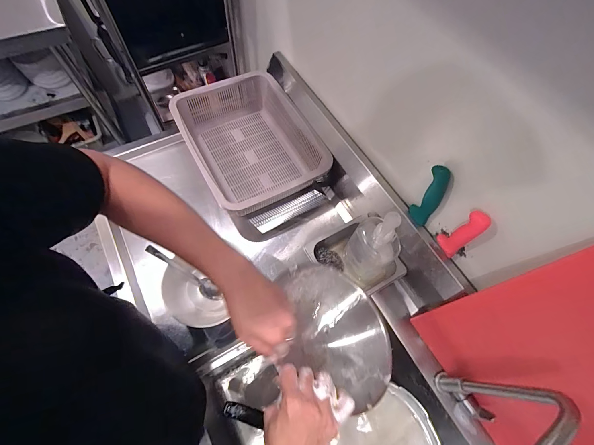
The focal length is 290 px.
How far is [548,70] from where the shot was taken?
626 millimetres

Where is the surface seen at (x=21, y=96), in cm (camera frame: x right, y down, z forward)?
(-116.6, -53.2, 121.8)

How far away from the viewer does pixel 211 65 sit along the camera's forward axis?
47.62 inches

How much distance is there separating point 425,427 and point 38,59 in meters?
1.717

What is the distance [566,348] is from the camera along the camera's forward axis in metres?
0.373

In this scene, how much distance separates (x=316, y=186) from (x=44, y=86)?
51.99 inches

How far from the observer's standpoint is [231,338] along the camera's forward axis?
57.8cm

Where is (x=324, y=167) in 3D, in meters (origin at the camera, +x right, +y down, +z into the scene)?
(0.063, -0.127, 0.662)

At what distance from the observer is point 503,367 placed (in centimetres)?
45.8

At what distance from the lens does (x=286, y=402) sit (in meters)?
0.318

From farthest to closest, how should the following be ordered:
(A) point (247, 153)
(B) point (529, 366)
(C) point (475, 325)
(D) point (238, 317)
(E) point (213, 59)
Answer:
(E) point (213, 59) → (A) point (247, 153) → (C) point (475, 325) → (B) point (529, 366) → (D) point (238, 317)

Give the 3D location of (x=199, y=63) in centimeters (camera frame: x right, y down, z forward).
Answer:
(-40.7, -66.1, 119.4)

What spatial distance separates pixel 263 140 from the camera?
813mm

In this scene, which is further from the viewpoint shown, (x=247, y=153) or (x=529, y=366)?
(x=247, y=153)

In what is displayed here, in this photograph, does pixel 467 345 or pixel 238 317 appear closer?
pixel 238 317

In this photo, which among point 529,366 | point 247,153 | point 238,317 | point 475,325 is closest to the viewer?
point 238,317

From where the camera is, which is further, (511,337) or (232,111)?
(232,111)

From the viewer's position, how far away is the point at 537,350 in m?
0.406

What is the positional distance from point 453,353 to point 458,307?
0.109m

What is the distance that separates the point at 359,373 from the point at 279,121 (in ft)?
2.128

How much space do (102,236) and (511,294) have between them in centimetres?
72.1

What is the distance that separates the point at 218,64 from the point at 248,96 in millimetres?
532

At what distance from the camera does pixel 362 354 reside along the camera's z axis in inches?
19.78
